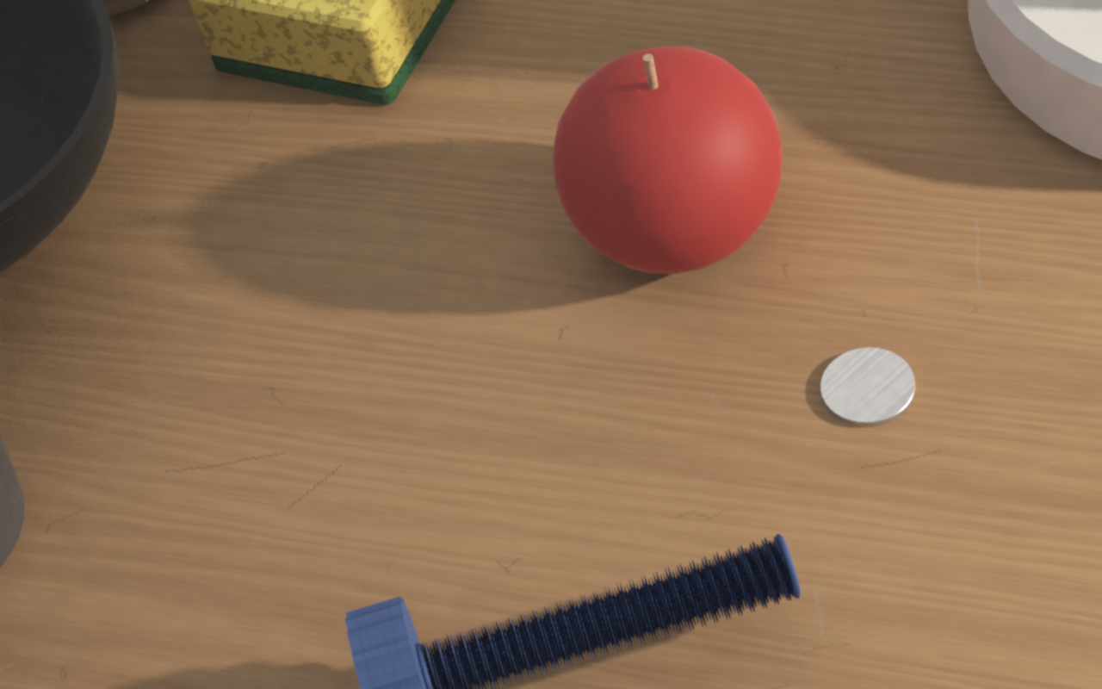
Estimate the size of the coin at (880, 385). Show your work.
Real size ≈ 2.4 cm
Opposite edges: (820, 391), (914, 382)
Size in pixels = sqrt((914 - 820)^2 + (391 - 382)^2) = 94 px
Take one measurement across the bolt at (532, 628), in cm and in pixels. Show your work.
Real size ≈ 10.3 cm
Opposite edges: (352, 658), (798, 584)
Size in pixels = sqrt((798 - 352)^2 + (658 - 584)^2) = 452 px
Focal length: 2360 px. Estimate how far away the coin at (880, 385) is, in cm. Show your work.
Depth = focal length * real size / size in pixels = 2360 * 2.4 / 94 = 60.3 cm
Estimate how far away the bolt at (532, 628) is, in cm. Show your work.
Depth = focal length * real size / size in pixels = 2360 * 10.3 / 452 = 53.8 cm
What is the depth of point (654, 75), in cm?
59.0
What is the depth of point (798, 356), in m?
0.603
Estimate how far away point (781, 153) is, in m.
0.611
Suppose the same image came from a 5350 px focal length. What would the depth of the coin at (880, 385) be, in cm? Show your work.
Depth = focal length * real size / size in pixels = 5350 * 2.4 / 94 = 136.6 cm
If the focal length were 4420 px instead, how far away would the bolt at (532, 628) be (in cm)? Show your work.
Depth = focal length * real size / size in pixels = 4420 * 10.3 / 452 = 100.7 cm
